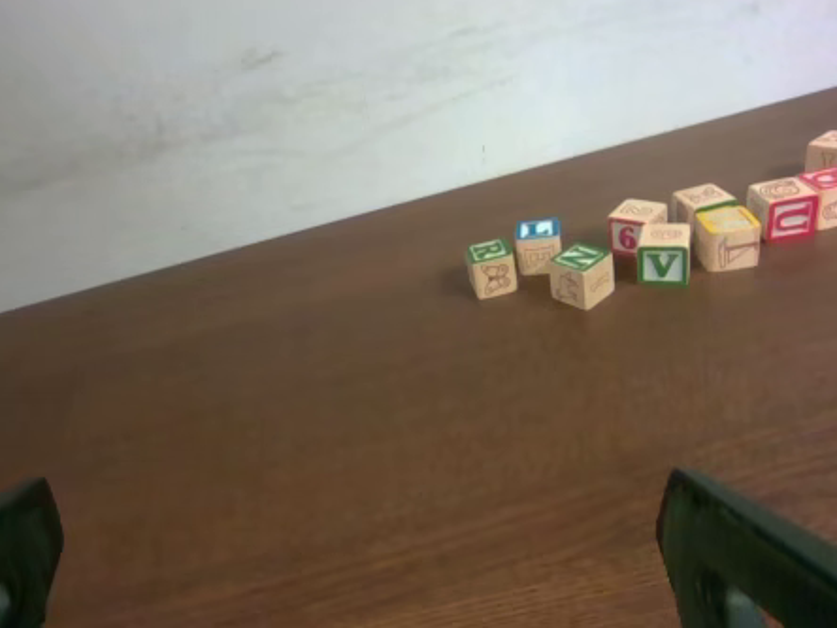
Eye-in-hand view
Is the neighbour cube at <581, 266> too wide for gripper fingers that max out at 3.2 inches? No.
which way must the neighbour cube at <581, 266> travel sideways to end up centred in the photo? Left.
